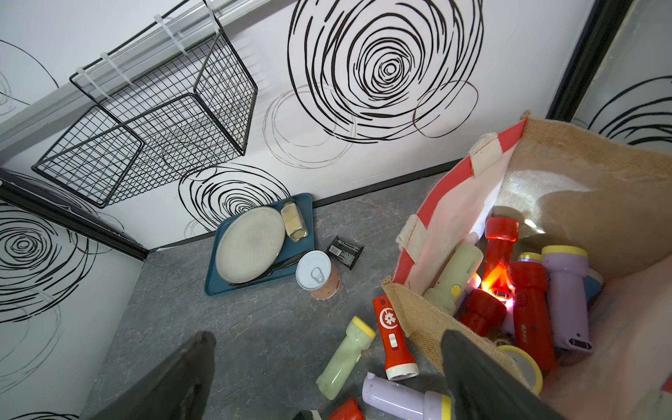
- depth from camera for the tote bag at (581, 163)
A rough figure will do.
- It's roughly 10 inches from the lens.
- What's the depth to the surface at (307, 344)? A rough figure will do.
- Estimated at 18 inches.
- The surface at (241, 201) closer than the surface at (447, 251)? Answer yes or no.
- No.
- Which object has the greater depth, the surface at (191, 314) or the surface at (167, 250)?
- The surface at (167, 250) sits farther back.
